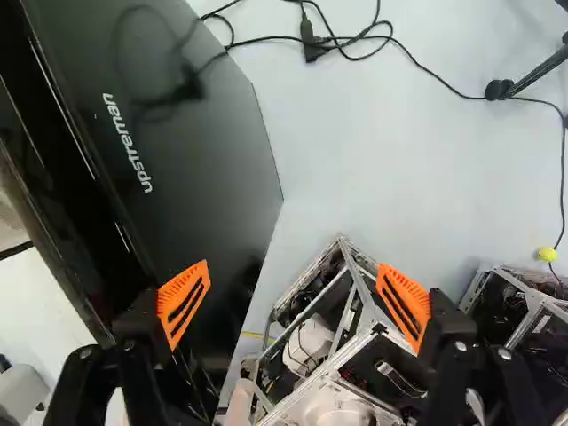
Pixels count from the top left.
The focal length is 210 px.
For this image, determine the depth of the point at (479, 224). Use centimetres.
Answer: About 93.3cm
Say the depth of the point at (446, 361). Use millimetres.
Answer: About 96mm
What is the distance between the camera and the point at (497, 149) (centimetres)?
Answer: About 83.9cm
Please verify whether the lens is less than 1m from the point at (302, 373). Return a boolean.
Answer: True
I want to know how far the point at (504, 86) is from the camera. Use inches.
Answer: About 28.1in
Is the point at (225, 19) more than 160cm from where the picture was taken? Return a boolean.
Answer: False
